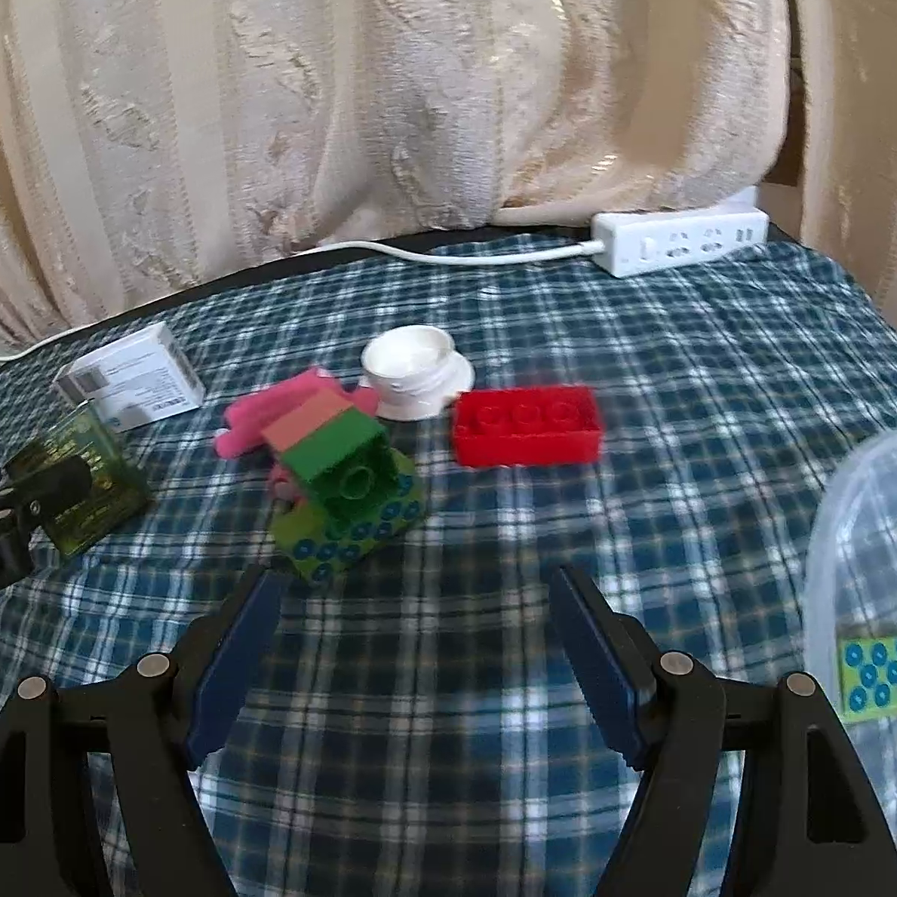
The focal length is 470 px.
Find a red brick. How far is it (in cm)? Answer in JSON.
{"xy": [529, 423], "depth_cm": 19.6}
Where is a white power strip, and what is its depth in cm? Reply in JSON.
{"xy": [679, 241], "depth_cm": 29.7}
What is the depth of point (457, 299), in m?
0.320
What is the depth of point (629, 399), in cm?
22.3
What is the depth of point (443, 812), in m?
0.114
